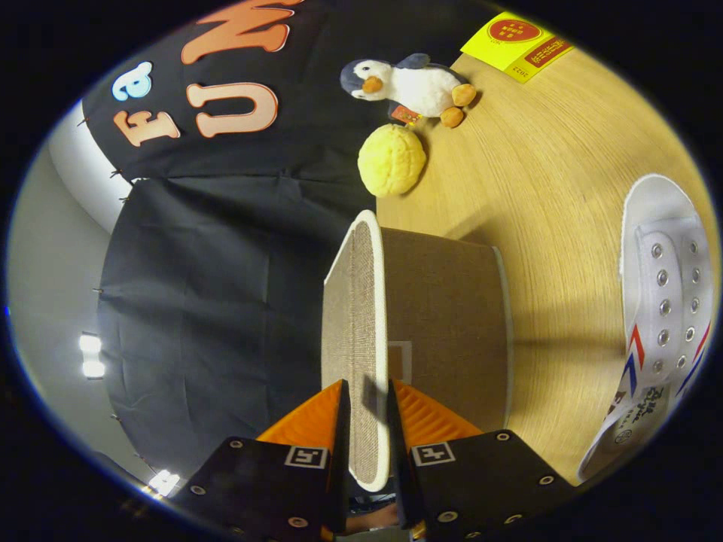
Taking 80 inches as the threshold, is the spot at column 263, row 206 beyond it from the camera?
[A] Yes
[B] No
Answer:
B
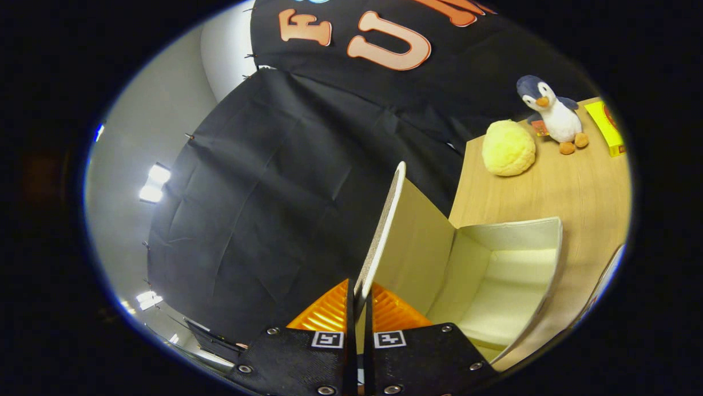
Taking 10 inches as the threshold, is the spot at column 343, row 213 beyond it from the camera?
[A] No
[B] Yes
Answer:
B
